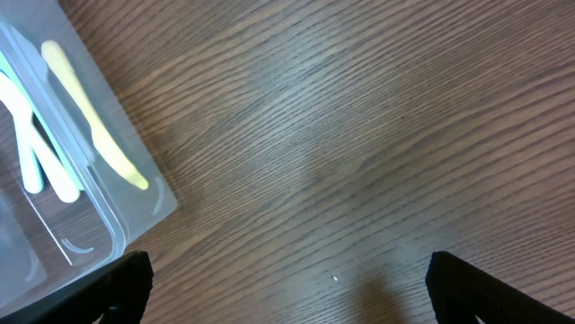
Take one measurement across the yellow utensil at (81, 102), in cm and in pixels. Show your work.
Actual size ≈ 17.3 cm
Endpoints: (43, 43), (135, 186)
Apparent size = √((135 - 43)² + (186 - 43)²) = 170 px
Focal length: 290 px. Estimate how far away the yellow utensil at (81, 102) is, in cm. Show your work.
Distance = focal length × actual size / apparent size = 290 × 17.3 / 170 = 29.5 cm
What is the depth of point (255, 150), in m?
0.274
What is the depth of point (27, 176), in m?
0.314
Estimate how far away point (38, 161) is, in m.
0.312
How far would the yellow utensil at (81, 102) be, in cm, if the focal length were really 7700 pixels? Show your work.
Distance = focal length × actual size / apparent size = 7700 × 17.3 / 170 = 783.6 cm
